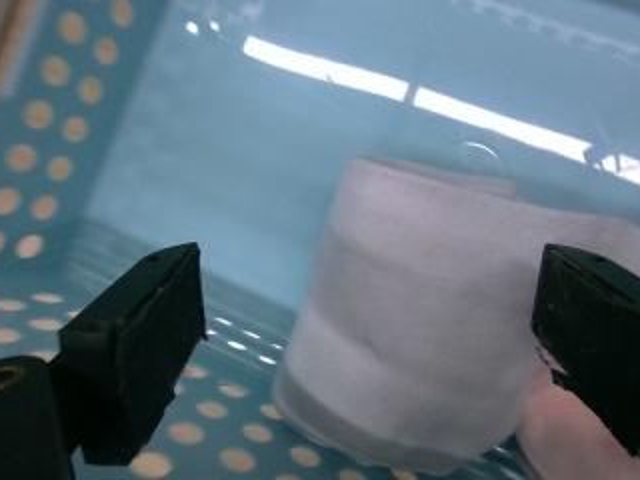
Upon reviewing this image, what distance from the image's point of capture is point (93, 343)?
0.205 feet

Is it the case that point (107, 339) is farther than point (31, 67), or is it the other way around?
point (31, 67)

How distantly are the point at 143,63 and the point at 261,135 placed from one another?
56 millimetres

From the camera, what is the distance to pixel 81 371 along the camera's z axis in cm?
6.4

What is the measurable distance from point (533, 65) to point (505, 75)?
10 mm

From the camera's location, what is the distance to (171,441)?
11.0cm

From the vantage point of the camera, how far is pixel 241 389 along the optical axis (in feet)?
0.476

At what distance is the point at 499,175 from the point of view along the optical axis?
15.2cm

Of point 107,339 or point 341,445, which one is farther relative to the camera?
point 341,445

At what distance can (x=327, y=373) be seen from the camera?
12.2 cm

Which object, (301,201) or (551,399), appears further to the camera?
(301,201)

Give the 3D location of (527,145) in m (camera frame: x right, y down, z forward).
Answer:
(0.073, -0.033, 0.150)

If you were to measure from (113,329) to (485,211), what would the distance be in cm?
7.7

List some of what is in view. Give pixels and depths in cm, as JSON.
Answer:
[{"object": "white rolled cloth", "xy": [429, 321], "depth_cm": 11.1}]

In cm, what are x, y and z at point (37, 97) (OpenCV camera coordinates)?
(-8.9, -4.5, 13.9)

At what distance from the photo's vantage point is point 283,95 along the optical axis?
16.5 centimetres

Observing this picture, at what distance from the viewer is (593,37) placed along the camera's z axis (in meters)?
0.147

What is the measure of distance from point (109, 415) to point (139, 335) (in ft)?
0.040
